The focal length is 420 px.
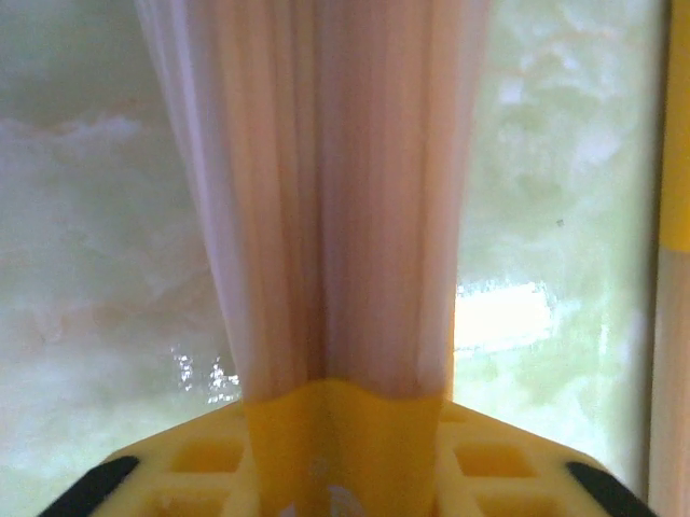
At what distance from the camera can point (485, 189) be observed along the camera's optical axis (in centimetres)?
10.8

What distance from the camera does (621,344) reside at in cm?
12.5

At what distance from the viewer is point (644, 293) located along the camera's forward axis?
0.121 meters

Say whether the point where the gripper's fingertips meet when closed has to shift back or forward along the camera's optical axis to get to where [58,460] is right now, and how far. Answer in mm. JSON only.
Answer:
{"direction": "forward", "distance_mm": 18}

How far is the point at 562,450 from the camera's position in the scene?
65 mm

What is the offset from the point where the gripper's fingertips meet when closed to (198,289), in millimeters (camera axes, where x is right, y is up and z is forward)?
(-38, 22, 11)

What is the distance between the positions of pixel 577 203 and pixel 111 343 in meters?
0.126

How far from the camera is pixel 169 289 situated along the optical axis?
0.105 meters

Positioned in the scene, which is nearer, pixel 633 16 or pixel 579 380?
pixel 633 16

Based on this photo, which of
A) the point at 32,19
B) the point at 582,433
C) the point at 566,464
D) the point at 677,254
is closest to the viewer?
the point at 566,464

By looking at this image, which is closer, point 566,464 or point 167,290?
point 566,464

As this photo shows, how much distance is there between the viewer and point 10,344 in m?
0.104

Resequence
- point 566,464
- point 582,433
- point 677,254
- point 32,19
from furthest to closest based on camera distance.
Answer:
point 582,433 → point 677,254 → point 32,19 → point 566,464

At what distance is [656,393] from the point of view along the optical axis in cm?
12.3

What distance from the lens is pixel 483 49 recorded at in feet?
0.324

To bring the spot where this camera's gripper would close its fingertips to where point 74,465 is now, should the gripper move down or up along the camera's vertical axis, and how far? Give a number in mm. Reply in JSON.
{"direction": "down", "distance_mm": 27}

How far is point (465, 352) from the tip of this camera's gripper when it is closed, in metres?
0.041

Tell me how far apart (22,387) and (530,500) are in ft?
0.388

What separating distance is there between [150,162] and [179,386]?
58 mm

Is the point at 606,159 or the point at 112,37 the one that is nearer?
the point at 112,37

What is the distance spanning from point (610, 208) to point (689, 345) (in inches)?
1.62

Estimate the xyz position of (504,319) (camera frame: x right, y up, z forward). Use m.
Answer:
(0.045, -0.017, 0.118)

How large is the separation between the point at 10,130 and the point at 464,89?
102 mm

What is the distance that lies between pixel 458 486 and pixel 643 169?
10.0 centimetres

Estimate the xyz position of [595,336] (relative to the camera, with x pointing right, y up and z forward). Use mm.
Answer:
(74, -23, 123)

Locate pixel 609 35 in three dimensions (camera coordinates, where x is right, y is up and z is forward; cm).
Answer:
(6.4, 5.4, 10.2)

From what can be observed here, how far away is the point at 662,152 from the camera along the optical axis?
11.1 centimetres
